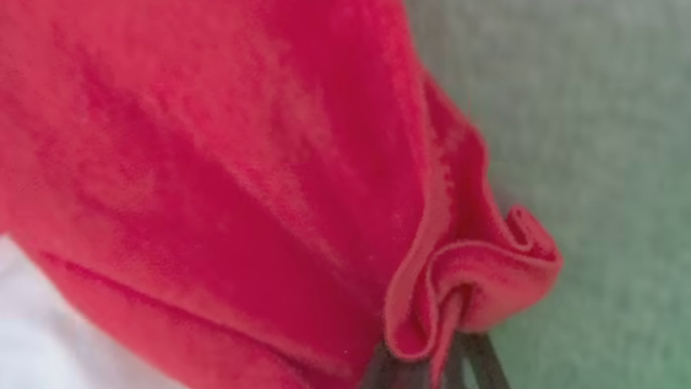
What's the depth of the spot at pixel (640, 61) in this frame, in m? 0.081 m
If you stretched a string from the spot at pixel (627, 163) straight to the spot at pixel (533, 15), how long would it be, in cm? 2.6 cm
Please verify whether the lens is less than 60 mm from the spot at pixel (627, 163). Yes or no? No
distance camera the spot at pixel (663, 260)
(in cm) 8.5 cm
